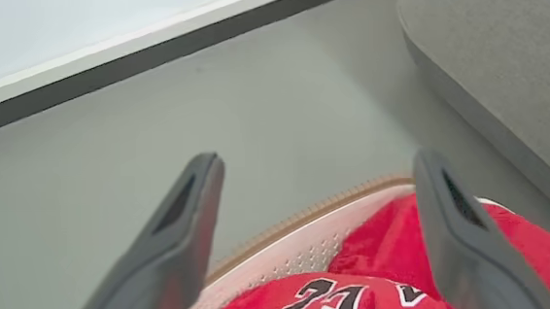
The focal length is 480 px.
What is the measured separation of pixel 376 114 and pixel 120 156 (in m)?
0.349

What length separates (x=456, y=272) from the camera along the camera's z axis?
82 mm

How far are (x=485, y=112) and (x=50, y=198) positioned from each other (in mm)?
530

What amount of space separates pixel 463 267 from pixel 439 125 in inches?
23.45

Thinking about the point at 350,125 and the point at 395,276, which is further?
the point at 350,125

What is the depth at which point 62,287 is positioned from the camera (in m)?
0.535

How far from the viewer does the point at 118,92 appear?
2.276ft

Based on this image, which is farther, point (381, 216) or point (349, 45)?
point (349, 45)

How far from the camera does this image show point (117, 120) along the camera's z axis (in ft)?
2.180

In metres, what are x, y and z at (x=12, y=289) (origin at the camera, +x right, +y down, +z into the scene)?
(-0.284, 0.146, 0.535)

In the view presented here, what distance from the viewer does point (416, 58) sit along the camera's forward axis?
1.998 ft

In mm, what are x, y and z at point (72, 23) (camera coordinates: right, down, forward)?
(-254, -165, 602)

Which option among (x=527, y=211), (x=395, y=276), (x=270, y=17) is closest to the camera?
(x=395, y=276)

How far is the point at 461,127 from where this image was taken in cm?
63.2

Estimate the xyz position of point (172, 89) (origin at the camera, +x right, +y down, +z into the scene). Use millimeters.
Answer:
(-147, -95, 695)

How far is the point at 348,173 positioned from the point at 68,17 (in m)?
0.400

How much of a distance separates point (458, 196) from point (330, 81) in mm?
617

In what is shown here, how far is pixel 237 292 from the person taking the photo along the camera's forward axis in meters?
0.405

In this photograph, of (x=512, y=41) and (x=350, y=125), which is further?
(x=350, y=125)

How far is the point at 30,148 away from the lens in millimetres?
643

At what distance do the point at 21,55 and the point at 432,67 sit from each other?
51.3cm

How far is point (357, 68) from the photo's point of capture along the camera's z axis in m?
0.705

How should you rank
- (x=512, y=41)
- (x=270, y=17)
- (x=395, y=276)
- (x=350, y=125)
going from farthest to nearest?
(x=270, y=17) → (x=350, y=125) → (x=512, y=41) → (x=395, y=276)
